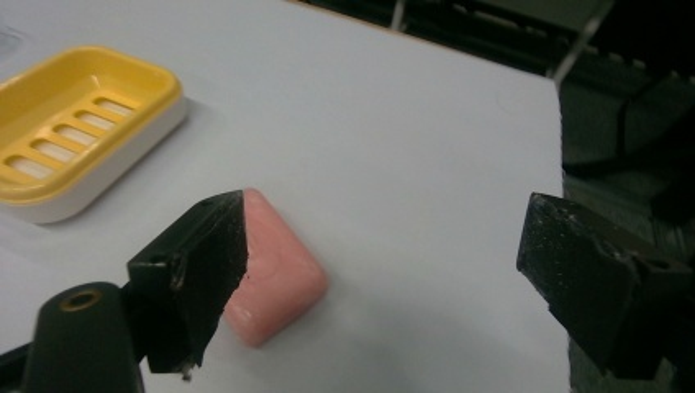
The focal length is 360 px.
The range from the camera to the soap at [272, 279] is 17 cm.
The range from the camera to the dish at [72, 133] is 24 cm.
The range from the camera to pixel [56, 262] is 20 cm.
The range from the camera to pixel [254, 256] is 18 cm.
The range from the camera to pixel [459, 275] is 22 cm.
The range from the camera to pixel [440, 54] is 39 cm.
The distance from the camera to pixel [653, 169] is 148 cm.
